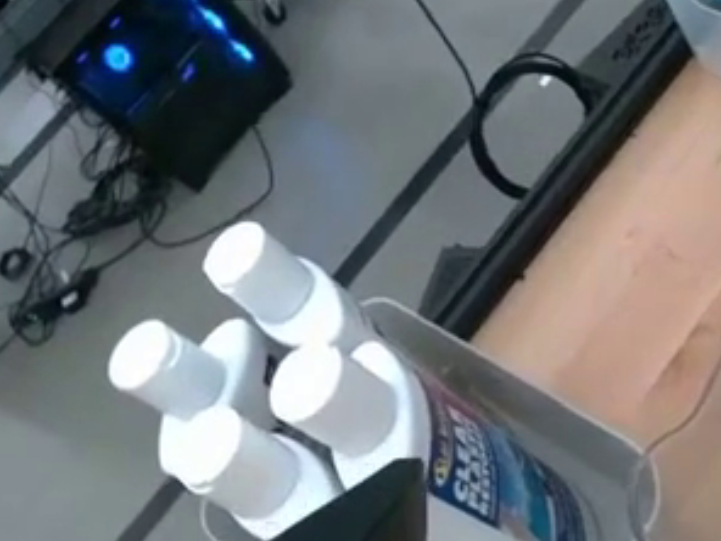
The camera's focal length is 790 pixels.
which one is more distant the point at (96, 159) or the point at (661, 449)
point at (96, 159)
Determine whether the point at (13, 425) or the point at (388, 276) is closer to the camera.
point at (388, 276)
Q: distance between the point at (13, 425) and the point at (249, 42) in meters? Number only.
1.25
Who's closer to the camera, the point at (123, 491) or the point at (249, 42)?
point at (123, 491)
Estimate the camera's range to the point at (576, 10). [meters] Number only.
1.94
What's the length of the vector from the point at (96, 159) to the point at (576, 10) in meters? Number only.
1.65
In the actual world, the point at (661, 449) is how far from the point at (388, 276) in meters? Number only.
1.44
